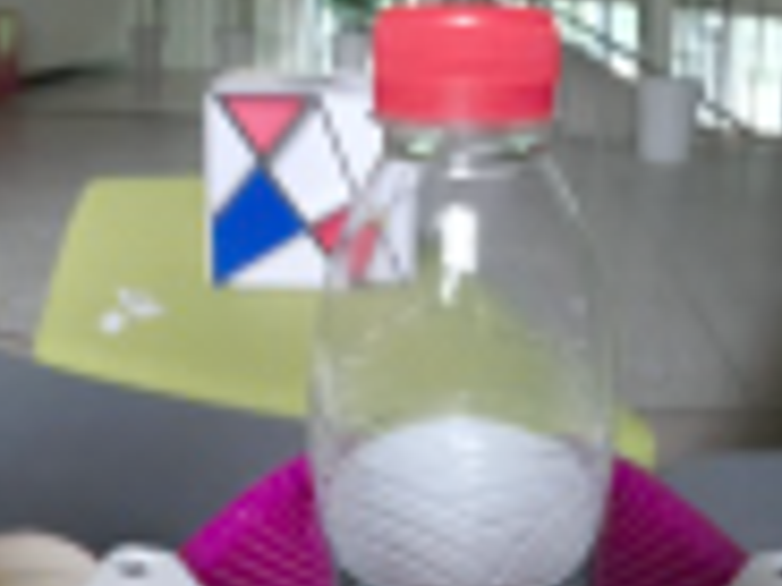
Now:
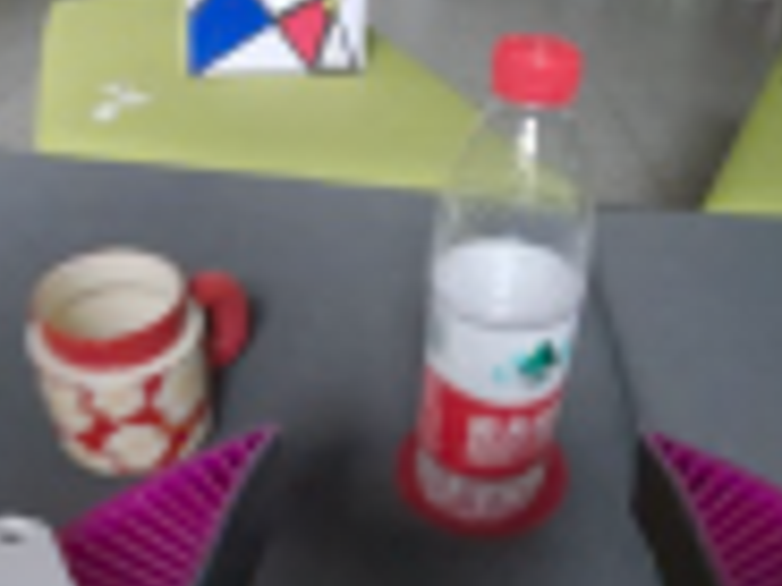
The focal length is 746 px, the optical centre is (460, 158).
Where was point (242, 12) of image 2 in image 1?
[271, 217]
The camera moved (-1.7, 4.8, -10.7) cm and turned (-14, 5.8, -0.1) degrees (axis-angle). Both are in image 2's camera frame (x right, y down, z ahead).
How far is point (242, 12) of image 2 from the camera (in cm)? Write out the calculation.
Match in image 1: (271, 217)
Lens distortion: too large to triangulate
Estimated depth ≈ 82.3 cm
